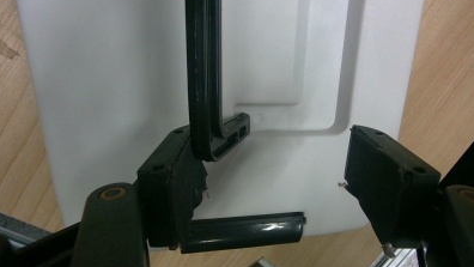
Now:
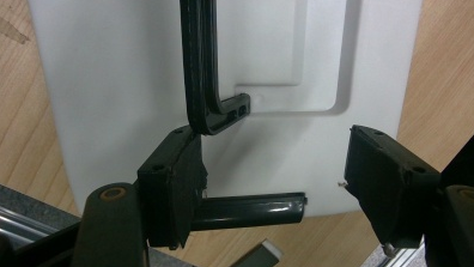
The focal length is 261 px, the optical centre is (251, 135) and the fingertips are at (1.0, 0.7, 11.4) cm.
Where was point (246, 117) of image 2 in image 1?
[246, 137]
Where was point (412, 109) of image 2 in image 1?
[408, 126]
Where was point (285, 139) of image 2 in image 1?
[284, 158]
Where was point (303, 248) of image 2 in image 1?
[300, 265]
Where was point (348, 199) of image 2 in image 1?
[347, 217]
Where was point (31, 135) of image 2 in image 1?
[18, 154]
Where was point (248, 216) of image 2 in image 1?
[246, 235]
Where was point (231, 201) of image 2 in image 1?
[229, 222]
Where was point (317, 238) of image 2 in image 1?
[314, 256]
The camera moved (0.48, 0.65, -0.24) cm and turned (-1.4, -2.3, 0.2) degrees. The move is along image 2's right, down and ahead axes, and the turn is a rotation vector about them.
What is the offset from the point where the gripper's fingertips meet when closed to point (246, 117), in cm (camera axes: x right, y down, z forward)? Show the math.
In image 1: (246, 137)
Lens distortion: small
With the camera's turn undone = (246, 137) rotated by (1.4, 2.3, -0.2) degrees = (256, 131)
Shift in y = 131 - 117 = 14 px
Pixels from centre = 131 - 135 = -4 px
Depth = (focal length · move down - pixels from centre · move ahead) / shift = (261 · 0.65 - (-4) · (-0.24)) / 14 = (169.65 - 0.96) / 14 = 168.69 / 14 = 12.0 cm
Right of the camera = (x - centre x) · depth / focal length = (246 - 251) · 12.0 / 261 = -0.2 cm
Down from the camera = (y - centre y) · depth / focal length = (117 - 135) · 12.0 / 261 = -0.8 cm
Offset = (right, down, depth) - fingertips = (-0.2, -0.8, 12.0) - (1.0, 0.7, 11.4) = (-1.2, -1.5, 0.6) cm
Between the fingers? maybe
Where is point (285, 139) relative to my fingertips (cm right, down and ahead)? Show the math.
In image 1: (284, 158)
Lens distortion: small
With the camera's turn undone = (284, 158) rotated by (1.4, 2.3, -0.2) degrees = (295, 152)
Shift in y = 152 - 139 = 13 px
Pixels from centre = 152 - 135 = 17 px
Depth = (focal length · move down - pixels from centre · move ahead) / shift = (261 · 0.65 - 17 · (-0.24)) / 13 = (169.65 - (-4.08)) / 13 = 173.73 / 13 = 13.4 cm
Right of the camera = (x - centre x) · depth / focal length = (285 - 251) · 13.4 / 261 = 1.7 cm
Down from the camera = (y - centre y) · depth / focal length = (139 - 135) · 13.4 / 261 = 0.2 cm
Offset = (right, down, depth) - fingertips = (1.7, 0.2, 13.4) - (1.0, 0.7, 11.4) = (0.7, -0.5, 2.0) cm
Between the fingers? no
